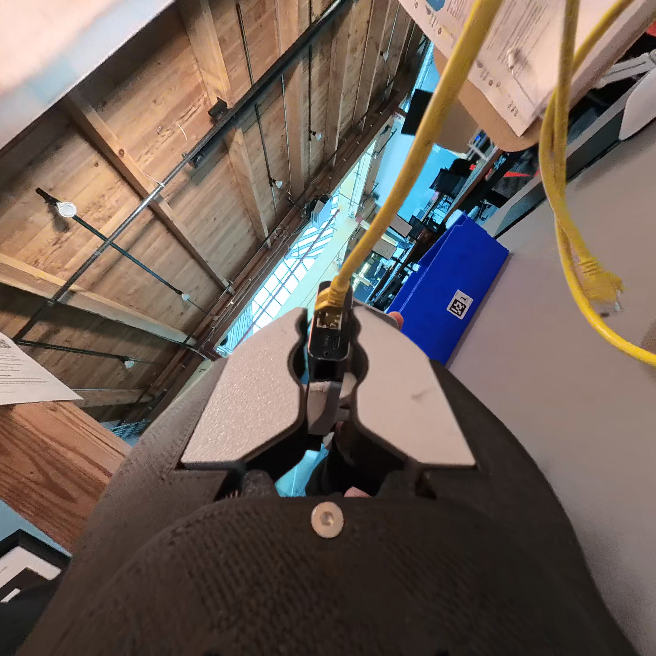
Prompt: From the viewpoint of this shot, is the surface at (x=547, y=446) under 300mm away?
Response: Yes

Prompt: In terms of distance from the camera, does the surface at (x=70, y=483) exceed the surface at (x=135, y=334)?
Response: No

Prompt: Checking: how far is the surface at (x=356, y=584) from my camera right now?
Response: 43mm

